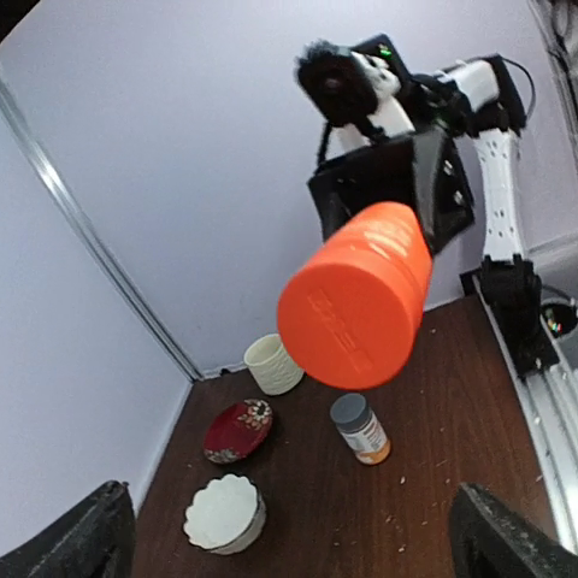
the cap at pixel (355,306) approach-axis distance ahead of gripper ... 0.060 m
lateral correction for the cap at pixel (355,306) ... right
